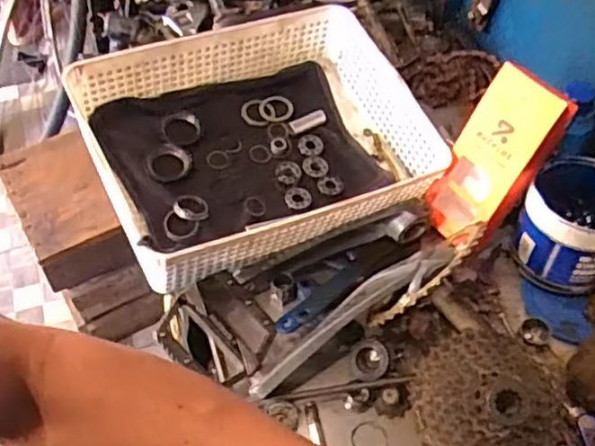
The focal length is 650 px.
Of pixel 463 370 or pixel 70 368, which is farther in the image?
pixel 463 370

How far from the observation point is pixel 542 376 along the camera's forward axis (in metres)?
0.567

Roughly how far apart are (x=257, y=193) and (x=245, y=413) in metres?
0.364

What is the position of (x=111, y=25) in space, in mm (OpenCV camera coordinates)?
(-222, -236, 788)

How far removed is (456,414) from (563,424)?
0.097 metres

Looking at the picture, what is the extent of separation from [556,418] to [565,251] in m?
0.153

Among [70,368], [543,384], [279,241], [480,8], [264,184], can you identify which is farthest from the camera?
[480,8]

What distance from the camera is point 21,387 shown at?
1.152 feet

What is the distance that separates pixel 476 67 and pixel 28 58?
4.613 ft

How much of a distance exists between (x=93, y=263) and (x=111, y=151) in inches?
27.30

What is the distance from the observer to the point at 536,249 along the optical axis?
2.045ft

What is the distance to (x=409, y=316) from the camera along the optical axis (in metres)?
0.640

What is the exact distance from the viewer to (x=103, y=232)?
49.83 inches

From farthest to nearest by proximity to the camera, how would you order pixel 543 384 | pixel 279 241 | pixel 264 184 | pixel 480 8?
pixel 480 8
pixel 264 184
pixel 279 241
pixel 543 384

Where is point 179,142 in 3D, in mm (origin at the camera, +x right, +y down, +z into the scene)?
(-130, -88, 718)

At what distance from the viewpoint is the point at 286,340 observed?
2.103 ft

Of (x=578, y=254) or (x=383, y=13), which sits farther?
(x=383, y=13)

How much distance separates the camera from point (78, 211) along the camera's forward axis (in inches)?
50.40

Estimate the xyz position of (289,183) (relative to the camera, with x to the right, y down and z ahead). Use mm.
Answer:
(-8, -42, 710)

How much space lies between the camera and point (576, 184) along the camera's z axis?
674 millimetres

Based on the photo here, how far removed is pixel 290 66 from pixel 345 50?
0.069 meters

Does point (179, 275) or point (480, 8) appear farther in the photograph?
point (480, 8)

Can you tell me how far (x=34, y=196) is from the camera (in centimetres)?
132.2
